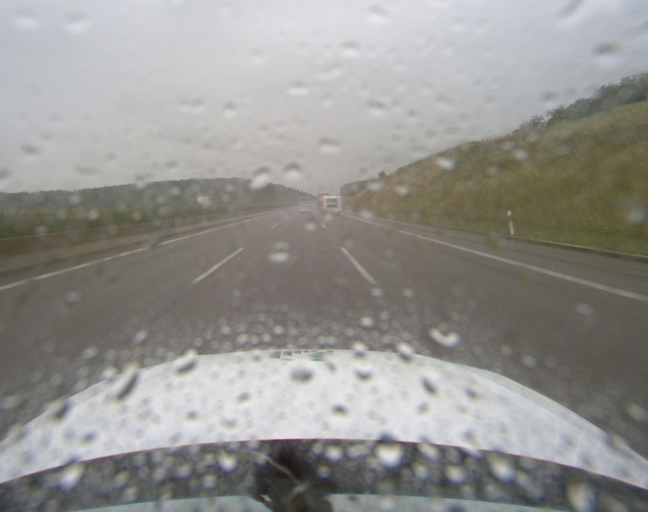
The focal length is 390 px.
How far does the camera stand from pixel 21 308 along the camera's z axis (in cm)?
585

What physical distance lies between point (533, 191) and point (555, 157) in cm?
374

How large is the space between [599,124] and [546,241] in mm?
16288

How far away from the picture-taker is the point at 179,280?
26.9ft

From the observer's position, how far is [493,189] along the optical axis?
29869 mm

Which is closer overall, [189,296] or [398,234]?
[189,296]

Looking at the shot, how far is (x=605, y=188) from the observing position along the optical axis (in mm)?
18293

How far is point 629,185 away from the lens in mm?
16941

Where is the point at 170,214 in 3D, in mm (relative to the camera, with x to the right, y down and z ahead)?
(-9188, -2453, 22415)

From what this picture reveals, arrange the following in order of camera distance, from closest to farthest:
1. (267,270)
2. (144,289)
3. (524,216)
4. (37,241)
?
1. (144,289)
2. (267,270)
3. (37,241)
4. (524,216)

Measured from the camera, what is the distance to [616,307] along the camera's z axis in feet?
19.6

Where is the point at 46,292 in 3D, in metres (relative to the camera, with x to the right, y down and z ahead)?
(-5.24, 0.67, 7.12)

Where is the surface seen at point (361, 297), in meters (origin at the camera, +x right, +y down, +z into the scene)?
(0.57, 0.63, 6.48)

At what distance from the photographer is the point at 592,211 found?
17.6 metres

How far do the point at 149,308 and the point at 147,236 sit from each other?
12632 millimetres

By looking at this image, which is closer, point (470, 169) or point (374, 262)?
point (374, 262)

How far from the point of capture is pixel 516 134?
47720 millimetres

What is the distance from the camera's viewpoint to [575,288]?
283 inches

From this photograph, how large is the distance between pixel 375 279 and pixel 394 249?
5.55 m

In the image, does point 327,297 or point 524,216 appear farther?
point 524,216

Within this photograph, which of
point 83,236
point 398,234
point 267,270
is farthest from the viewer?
point 398,234

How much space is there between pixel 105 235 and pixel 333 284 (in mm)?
10234

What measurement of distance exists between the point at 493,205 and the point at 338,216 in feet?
76.1
